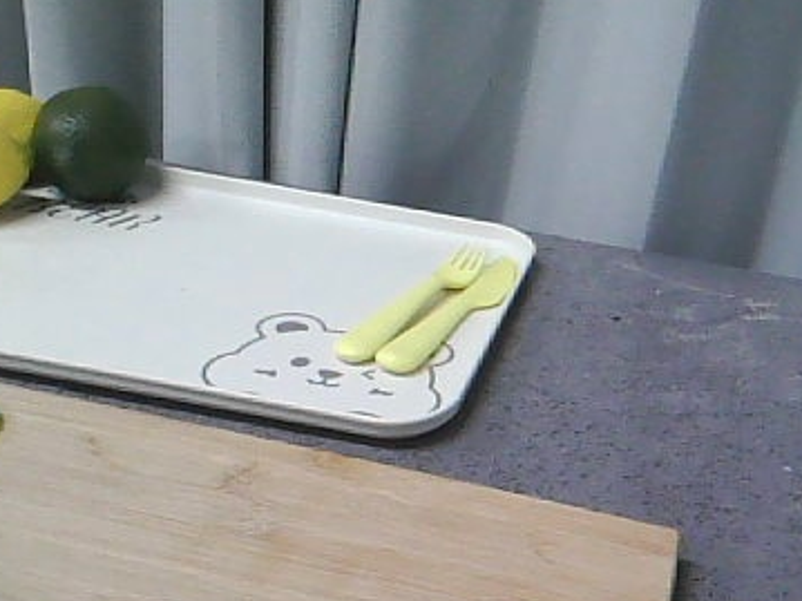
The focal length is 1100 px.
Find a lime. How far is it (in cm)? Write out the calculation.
Pixel: (88, 139)
Opposite edges: (91, 86), (91, 199)
Size in the image = 199 - 86 = 113 px
Real size: about 6.9 cm
Distance from the camera = focal length * real size / size in the image = 1100 * 6.9 / 113 = 67.2 cm
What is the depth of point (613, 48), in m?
0.727
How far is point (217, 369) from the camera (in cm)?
52.7
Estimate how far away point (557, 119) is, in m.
0.770
